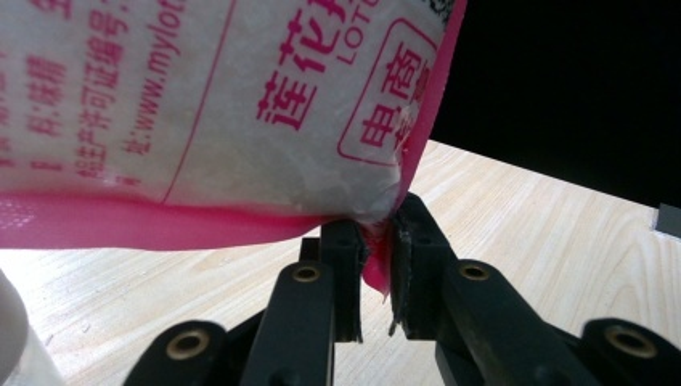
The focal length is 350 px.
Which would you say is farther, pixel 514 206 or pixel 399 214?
pixel 514 206

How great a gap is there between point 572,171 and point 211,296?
1.032 ft

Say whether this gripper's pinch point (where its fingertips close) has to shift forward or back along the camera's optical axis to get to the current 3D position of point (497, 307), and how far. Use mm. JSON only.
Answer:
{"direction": "back", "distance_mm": 51}

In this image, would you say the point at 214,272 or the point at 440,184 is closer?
the point at 214,272

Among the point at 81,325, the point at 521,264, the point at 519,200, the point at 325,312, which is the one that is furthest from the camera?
the point at 519,200

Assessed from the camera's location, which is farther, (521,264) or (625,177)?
(625,177)

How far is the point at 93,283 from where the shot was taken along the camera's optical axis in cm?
17.7

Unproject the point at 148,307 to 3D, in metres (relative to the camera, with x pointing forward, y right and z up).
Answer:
(0.166, -0.092, -0.056)

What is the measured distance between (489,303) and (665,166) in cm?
31.8

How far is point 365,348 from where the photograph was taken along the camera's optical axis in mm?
154

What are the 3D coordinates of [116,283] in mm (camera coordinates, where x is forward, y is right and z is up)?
(178, -115, -47)

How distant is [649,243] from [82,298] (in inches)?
13.22

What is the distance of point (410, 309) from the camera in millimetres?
80

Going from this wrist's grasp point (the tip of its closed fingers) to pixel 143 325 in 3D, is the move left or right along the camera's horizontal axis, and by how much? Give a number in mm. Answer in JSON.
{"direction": "left", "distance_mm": 100}

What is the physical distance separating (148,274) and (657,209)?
355 mm

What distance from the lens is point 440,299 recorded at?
0.257 feet

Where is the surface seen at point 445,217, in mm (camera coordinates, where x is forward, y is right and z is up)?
(244, 75, -18)

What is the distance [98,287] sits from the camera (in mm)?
176

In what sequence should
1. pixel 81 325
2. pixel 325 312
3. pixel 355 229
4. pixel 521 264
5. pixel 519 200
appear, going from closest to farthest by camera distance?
pixel 325 312 < pixel 355 229 < pixel 81 325 < pixel 521 264 < pixel 519 200

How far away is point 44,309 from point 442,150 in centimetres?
31.8

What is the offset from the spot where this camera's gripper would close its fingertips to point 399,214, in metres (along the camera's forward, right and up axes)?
(-0.021, 0.005, 0.001)

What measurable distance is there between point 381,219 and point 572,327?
5.58 inches

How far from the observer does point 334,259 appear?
78 millimetres

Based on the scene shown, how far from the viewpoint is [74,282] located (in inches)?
7.02

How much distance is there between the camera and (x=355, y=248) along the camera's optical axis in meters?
0.079

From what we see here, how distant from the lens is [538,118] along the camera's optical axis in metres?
0.314

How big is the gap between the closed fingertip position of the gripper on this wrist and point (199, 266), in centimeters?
12.3
